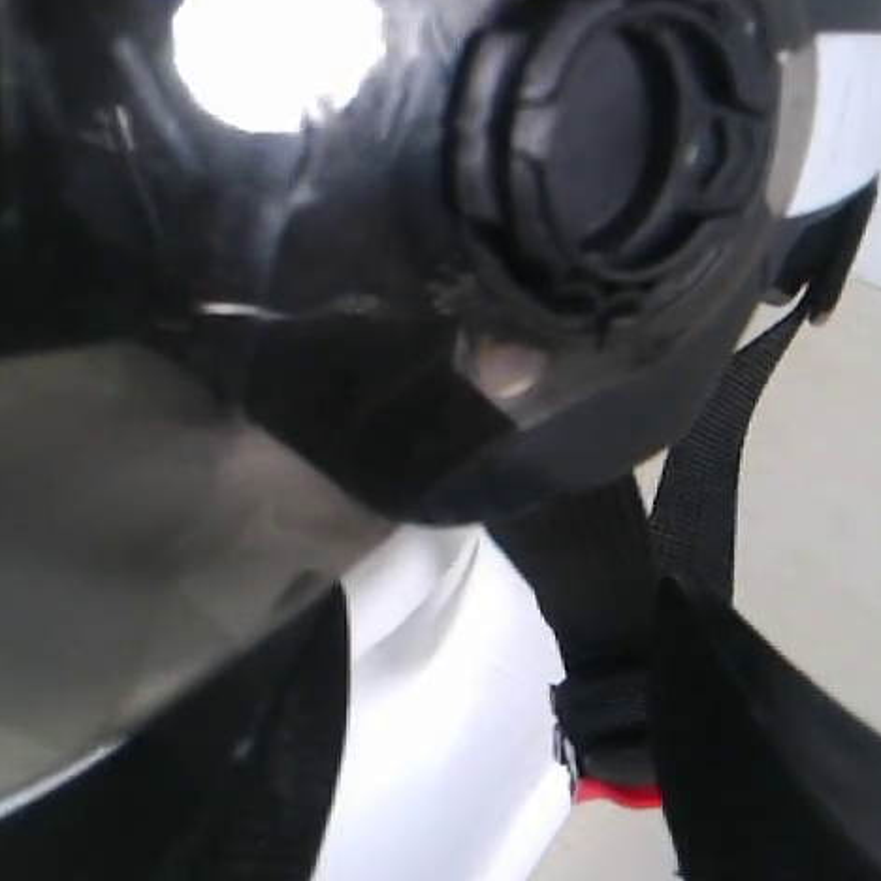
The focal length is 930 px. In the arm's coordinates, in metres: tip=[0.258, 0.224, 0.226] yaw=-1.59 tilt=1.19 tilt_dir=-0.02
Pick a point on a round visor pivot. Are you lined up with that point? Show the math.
Round visor pivot: pixel (616, 140)
Going straight down, the gripper lands at: (503, 635)
Offset right in the picture ~ 0.009 m
Offset up in the picture ~ 0.004 m
Picture right, in the arm's axes = (cos(yaw), sin(yaw)) = (cos(-1.59), sin(-1.59)) = (-0.019, -1.000)
Picture up, in the arm's axes = (-sin(yaw), cos(yaw)) = (1.000, -0.019)
Move = offset right * picture right + offset up * picture up = 0.009 * (-0.019, -1.000) + 0.004 * (1.000, -0.019) = (0.004, -0.009) m
New position = tip + move = (0.258, 0.224) + (0.004, -0.009) = (0.262, 0.215) m
Length of the move = sqrt(0.004**2 + (-0.009)**2) = 0.010 m
Lined up (within 0.02 m)? 0.010 < 0.02, so yes
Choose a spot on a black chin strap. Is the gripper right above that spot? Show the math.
Black chin strap: pixel (595, 582)
Going straight down, the gripper lands at: (503, 635)
Offset right in the picture ~ 0.015 m
Offset up in the picture ~ 0.019 m
Picture right, in the arm's axes = (cos(yaw), sin(yaw)) = (cos(-1.59), sin(-1.59)) = (-0.019, -1.000)
Picture up, in the arm's axes = (-sin(yaw), cos(yaw)) = (1.000, -0.019)
Move = offset right * picture right + offset up * picture up = 0.015 * (-0.019, -1.000) + 0.019 * (1.000, -0.019) = (0.019, -0.015) m
New position = tip + move = (0.258, 0.224) + (0.019, -0.015) = (0.277, 0.209) m
Length of the move = sqrt(0.019**2 + (-0.015)**2) = 0.024 m
Lined up (within 0.02 m)? 0.024 >= 0.02, so no
